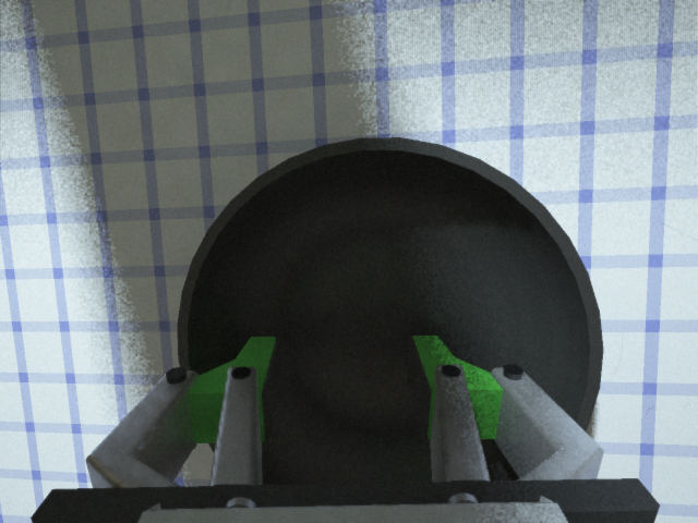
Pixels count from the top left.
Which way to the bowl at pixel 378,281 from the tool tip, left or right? Right
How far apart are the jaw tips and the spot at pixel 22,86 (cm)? 14.1 cm
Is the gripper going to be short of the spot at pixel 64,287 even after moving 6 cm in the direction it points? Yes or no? No
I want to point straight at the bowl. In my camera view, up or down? Up
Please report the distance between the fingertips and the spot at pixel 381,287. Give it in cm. 2.4 cm
